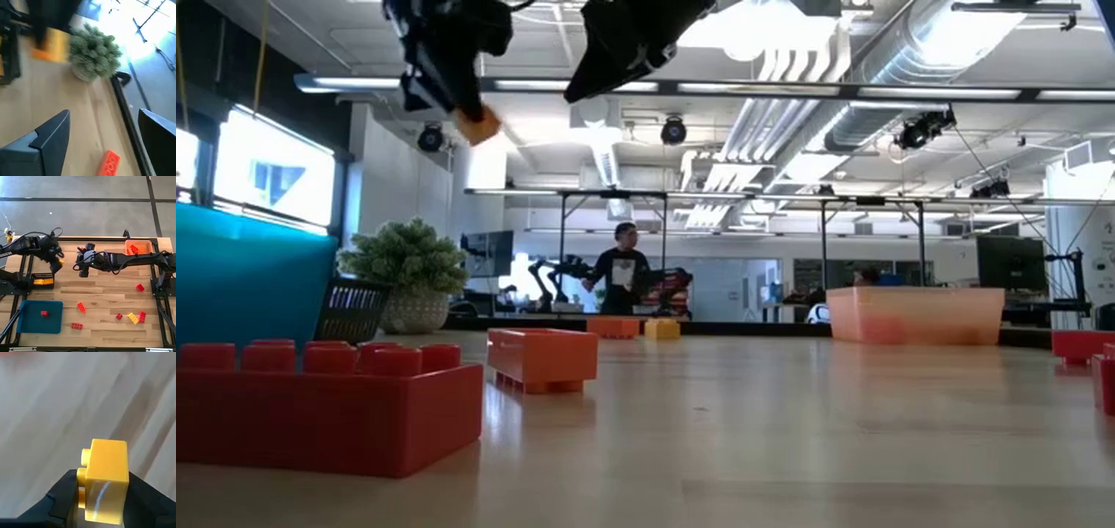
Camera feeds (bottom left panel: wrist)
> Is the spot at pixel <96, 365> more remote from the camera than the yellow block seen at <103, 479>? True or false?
true
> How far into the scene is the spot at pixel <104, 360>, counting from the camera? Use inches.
About 14 in from the camera.
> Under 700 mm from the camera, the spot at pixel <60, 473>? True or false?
true
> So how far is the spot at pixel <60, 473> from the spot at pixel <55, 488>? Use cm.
Approximately 24 cm.
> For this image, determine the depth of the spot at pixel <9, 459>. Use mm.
About 298 mm.
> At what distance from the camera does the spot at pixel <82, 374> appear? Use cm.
Estimated at 34 cm.
